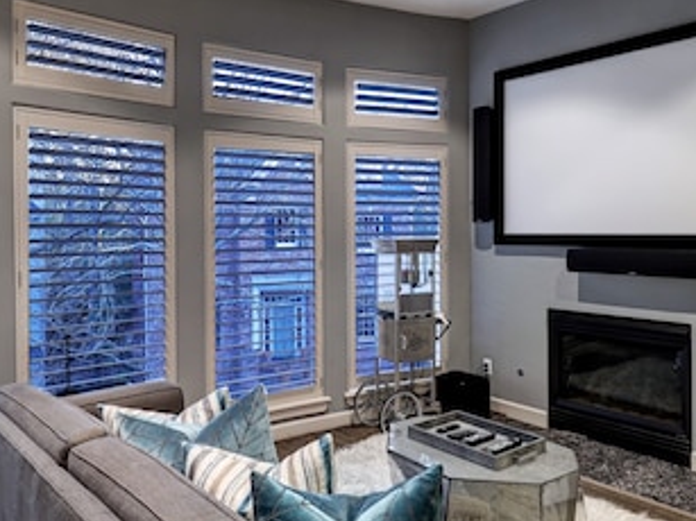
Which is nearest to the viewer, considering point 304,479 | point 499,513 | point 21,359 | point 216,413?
point 304,479

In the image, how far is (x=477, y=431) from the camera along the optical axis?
117 inches

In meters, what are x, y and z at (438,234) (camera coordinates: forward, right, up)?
(4.96, 0.72, 0.21)

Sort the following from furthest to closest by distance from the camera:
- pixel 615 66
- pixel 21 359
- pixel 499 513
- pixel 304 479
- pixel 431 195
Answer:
pixel 431 195, pixel 615 66, pixel 21 359, pixel 499 513, pixel 304 479

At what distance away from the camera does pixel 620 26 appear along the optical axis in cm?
404

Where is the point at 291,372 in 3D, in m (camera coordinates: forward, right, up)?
(4.30, -0.39, -0.76)

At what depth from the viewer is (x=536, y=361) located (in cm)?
460

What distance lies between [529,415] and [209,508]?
12.1ft

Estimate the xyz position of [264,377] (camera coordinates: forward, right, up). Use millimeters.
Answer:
(4194, -559, -773)

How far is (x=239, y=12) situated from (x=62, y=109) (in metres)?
1.34

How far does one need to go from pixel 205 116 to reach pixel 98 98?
2.15 ft

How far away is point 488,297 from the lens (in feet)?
16.2

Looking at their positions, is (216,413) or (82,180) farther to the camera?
(82,180)

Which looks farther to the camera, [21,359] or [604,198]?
[604,198]

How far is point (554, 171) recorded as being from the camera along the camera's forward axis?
14.6 feet

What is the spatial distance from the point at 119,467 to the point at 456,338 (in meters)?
3.72

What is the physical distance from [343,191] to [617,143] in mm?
1847

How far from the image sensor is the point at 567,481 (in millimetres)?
2575

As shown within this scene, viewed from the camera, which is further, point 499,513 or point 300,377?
point 300,377

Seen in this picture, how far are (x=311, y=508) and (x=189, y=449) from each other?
1.91ft

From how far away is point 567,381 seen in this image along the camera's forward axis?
4.43 meters

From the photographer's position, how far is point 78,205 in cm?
336

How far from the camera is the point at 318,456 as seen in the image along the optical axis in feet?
5.85
